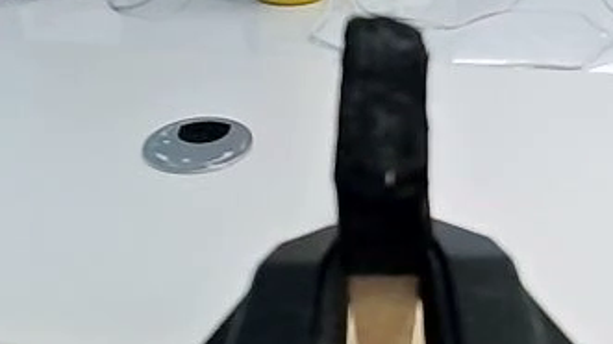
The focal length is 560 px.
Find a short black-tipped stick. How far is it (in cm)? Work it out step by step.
Location: (382, 150)
Edge pixels: (340, 224), (429, 223)
Size in pixels = sqrt((429 - 340)^2 + (224 - 223)^2) = 89 px
True size: about 1.3 cm
Distance from the camera = focal length * true size / size in pixels = 560 * 1.3 / 89 = 8.2 cm
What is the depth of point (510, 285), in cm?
7.8
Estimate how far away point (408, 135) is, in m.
0.081
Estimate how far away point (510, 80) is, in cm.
39.1
